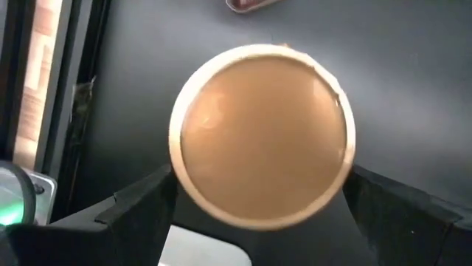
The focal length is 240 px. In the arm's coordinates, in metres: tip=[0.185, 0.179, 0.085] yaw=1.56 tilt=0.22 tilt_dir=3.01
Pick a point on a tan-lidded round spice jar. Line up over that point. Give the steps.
Tan-lidded round spice jar: at (262, 137)
Going straight down, the gripper lands at: (260, 176)
Offset right in the image ≈ -0.001 m
Offset up in the image ≈ 0.021 m
Image right, in the arm's axes = (cos(yaw), sin(yaw)) = (cos(1.56), sin(1.56)) = (0.011, 1.000)
Image up, in the arm's axes = (-sin(yaw), cos(yaw)) = (-1.000, 0.011)
Move = offset right · image right + offset up · image up = -0.001 · (0.011, 1.000) + 0.021 · (-1.000, 0.011) = (-0.021, -0.001) m
Target = tip + move = (0.185, 0.179) + (-0.021, -0.001) = (0.164, 0.178) m
Length of the move = √((-0.021)² + (-0.001)²) = 0.021 m
Lined up before the move (within 0.02 m)? 0.021 ≥ 0.02, so no
